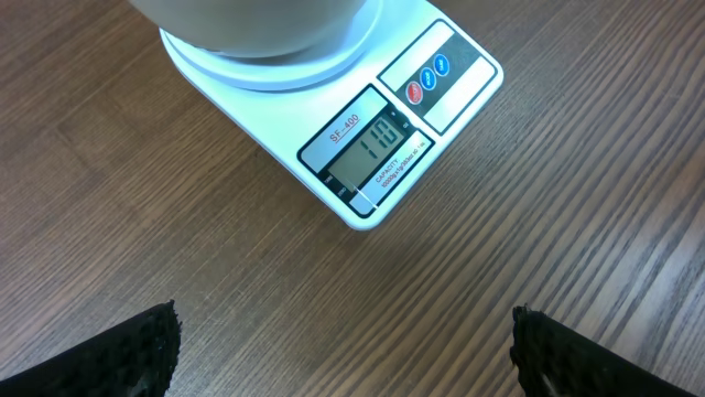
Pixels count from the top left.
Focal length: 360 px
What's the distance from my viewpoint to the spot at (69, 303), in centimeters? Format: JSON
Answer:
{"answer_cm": 19.6}
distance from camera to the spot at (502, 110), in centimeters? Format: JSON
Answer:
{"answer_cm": 25.0}
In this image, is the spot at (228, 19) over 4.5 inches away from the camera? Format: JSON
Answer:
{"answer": true}
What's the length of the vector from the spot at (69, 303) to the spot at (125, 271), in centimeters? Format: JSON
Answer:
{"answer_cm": 3.2}
